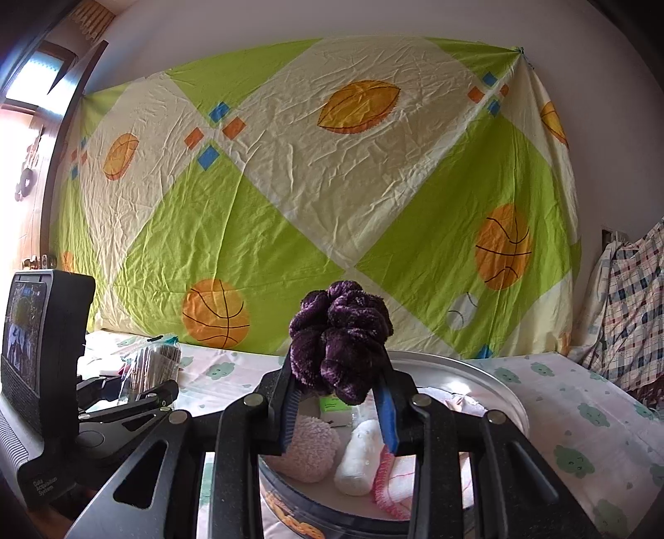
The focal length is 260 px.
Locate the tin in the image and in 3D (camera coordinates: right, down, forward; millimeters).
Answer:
(477,373), at (175, 108, 266)

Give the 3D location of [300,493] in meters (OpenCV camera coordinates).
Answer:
(-0.020, 0.119, 0.109)

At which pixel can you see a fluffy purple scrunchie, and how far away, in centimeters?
(340, 331), 10.2 centimeters

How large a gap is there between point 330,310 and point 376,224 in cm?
31.6

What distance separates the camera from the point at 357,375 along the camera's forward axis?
3.71 inches

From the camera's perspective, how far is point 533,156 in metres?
0.36

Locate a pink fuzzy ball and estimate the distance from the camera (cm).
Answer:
(305, 449), 18.5 cm

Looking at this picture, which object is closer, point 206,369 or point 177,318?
point 206,369

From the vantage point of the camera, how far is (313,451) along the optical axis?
0.18 m

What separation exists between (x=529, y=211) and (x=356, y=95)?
40.0 cm

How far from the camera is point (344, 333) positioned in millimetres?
101

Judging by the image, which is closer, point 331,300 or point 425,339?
point 331,300

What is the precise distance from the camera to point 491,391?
0.783 ft

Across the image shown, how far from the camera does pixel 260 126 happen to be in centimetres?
38.0

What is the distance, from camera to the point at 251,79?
1.194 feet

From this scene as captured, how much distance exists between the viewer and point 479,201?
1.316 feet

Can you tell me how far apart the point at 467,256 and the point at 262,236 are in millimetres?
362

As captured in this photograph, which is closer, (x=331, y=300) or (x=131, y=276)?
(x=331, y=300)

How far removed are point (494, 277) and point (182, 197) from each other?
0.61 m

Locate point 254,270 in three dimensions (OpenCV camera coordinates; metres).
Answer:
(-0.137, -0.025, 0.420)
